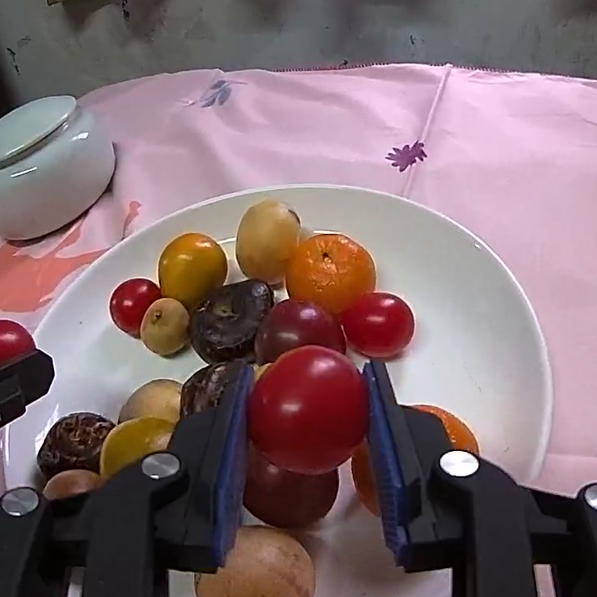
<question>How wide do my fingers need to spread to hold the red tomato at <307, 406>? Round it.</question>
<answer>The red tomato at <307, 406>: about 3 cm.</answer>
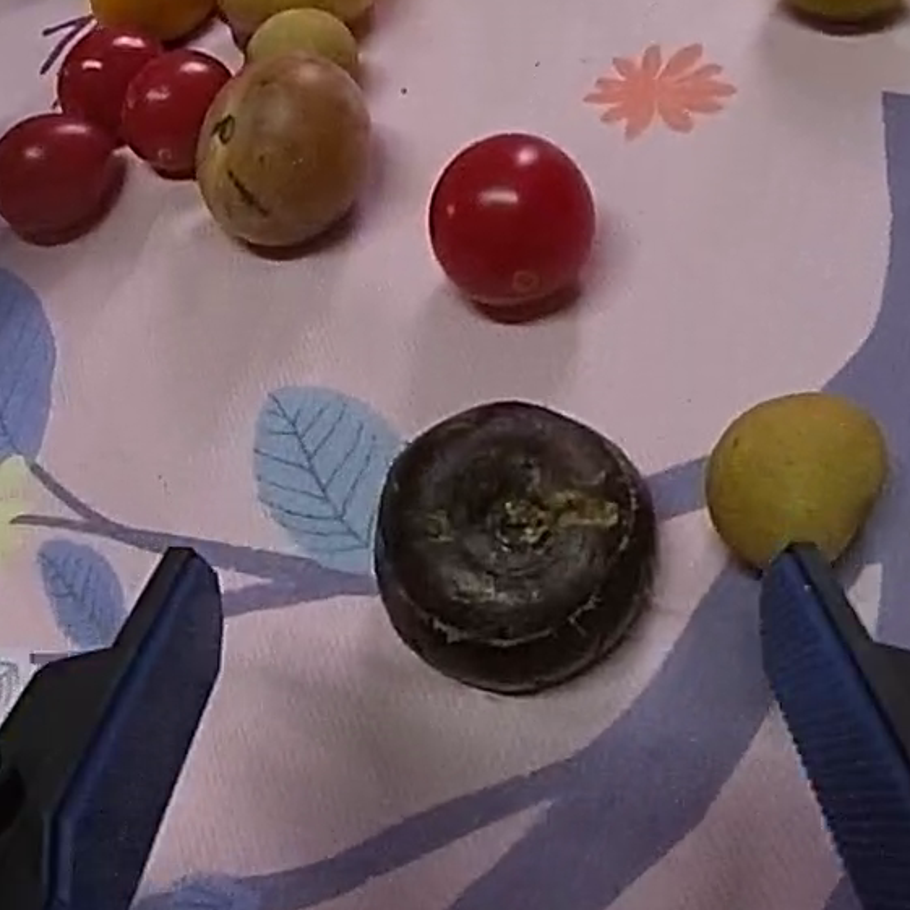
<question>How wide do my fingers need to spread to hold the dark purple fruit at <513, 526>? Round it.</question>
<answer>The dark purple fruit at <513, 526>: about 4 cm.</answer>
